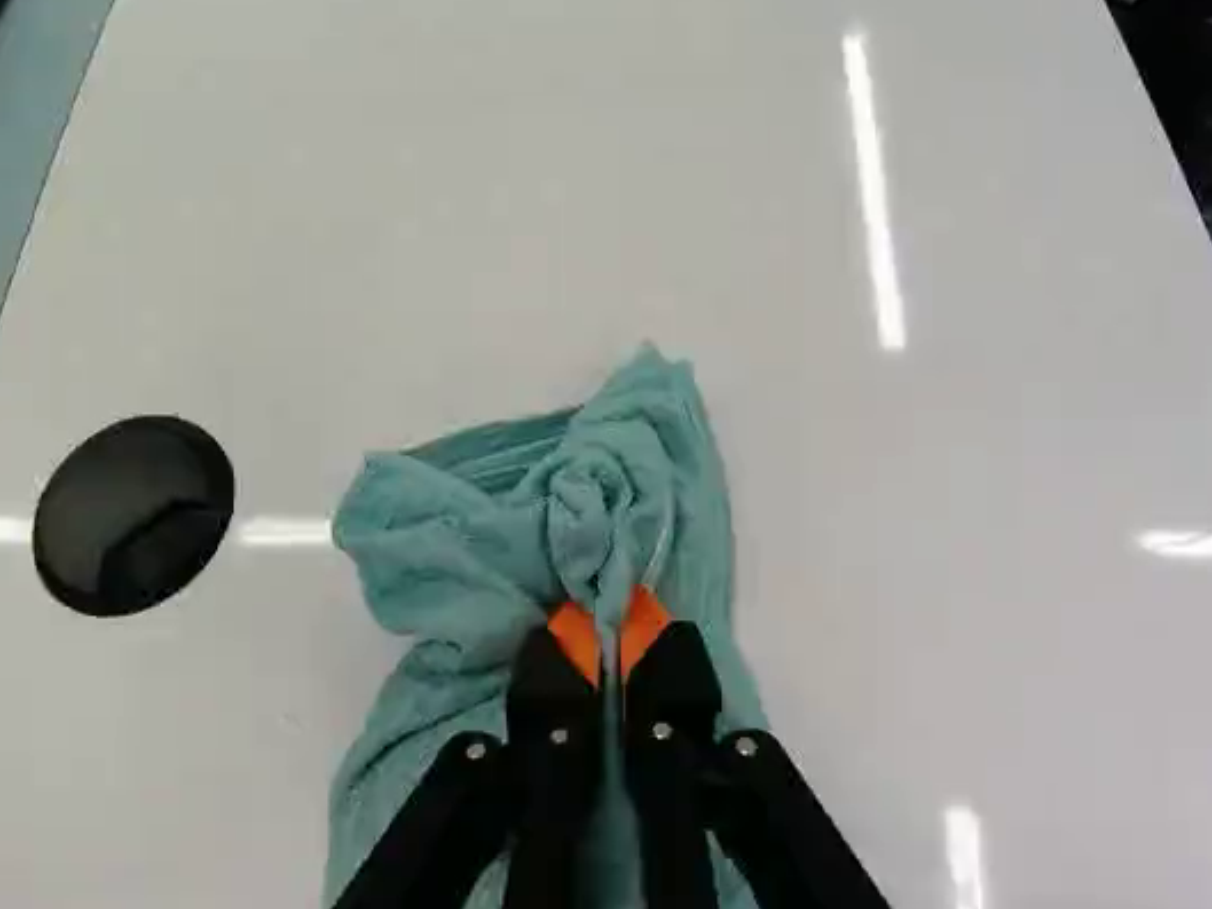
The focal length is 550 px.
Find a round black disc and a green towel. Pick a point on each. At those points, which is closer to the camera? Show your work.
Round black disc: at (134, 516), depth ≈ 23.2 cm
Green towel: at (452, 564), depth ≈ 17.2 cm
Comparison: 17.2 < 23.2
Closer: green towel
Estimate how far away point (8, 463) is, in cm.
24.2
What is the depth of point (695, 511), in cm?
19.3
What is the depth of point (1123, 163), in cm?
26.8
